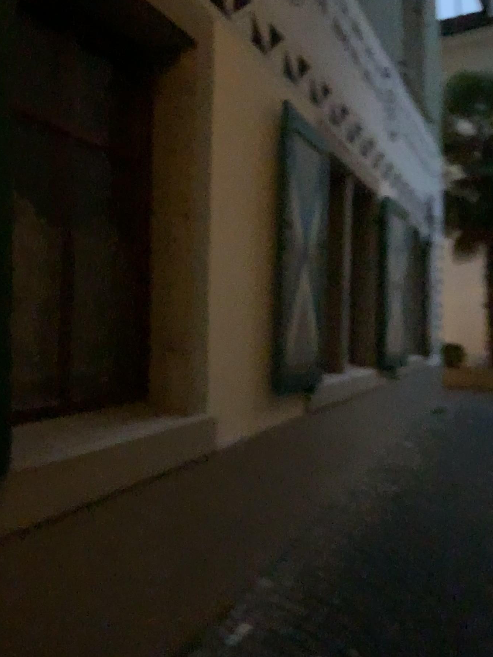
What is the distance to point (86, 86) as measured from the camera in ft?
8.81

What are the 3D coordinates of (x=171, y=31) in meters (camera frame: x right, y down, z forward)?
(-0.29, -1.15, 2.28)

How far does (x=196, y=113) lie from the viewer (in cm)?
243

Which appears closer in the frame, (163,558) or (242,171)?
(163,558)

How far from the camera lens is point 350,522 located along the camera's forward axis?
3724 mm

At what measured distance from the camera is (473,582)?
296cm

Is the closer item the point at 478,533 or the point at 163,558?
the point at 163,558

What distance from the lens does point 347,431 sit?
435 cm

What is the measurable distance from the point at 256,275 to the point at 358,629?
1.65 metres

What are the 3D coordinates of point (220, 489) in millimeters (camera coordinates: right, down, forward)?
(-112, 705, 2608)

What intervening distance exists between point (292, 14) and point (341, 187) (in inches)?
53.0

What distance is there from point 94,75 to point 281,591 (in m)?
2.53

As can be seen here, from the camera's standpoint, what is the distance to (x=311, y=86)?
11.6 ft

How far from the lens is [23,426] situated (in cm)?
187

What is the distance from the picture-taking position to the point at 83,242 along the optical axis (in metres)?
2.19

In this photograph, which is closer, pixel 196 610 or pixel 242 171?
pixel 196 610

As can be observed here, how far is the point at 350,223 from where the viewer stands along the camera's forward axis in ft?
14.9

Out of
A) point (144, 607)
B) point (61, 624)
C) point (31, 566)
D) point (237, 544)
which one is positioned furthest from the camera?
point (237, 544)

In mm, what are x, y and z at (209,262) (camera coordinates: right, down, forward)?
(-156, -283, 2518)

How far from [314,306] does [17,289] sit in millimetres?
2081

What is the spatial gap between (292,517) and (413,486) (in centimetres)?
149

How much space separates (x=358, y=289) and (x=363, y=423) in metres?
1.08

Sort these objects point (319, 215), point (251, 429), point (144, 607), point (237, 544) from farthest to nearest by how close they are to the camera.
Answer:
point (319, 215) > point (251, 429) > point (237, 544) > point (144, 607)
